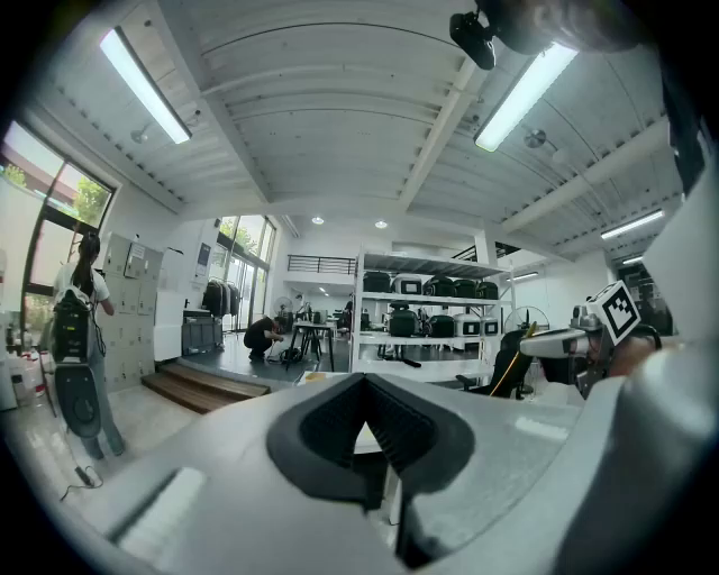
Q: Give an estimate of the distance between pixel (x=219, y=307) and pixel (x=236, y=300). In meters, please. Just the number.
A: 0.64
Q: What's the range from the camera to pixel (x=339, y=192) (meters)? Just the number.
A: 2.16
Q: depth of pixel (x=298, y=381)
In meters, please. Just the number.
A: 2.00
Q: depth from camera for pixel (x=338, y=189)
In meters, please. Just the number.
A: 2.09
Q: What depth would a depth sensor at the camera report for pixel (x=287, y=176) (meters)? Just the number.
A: 1.82
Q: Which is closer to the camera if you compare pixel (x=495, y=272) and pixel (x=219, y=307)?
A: pixel (x=495, y=272)
